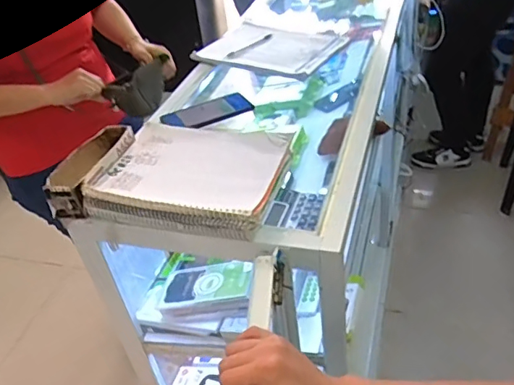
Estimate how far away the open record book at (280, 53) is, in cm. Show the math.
Opposite edges: (190, 57), (349, 38)
True size across the line of sight ≈ 35.4 cm
Size in the image = √((349 - 190)² + (57 - 38)²) = 160 px
Focal length ≈ 500 px
Depth = focal length · true size / size in the image = 500 · 35.4 / 160 = 110.6 cm
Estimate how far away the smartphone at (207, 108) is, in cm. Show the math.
Opposite edges: (164, 124), (246, 98)
True size across the line of sight ≈ 15.9 cm
Size in the image = √((246 - 164)² + (124 - 98)²) = 86 px
Depth = focal length · true size / size in the image = 500 · 15.9 / 86 = 92.4 cm
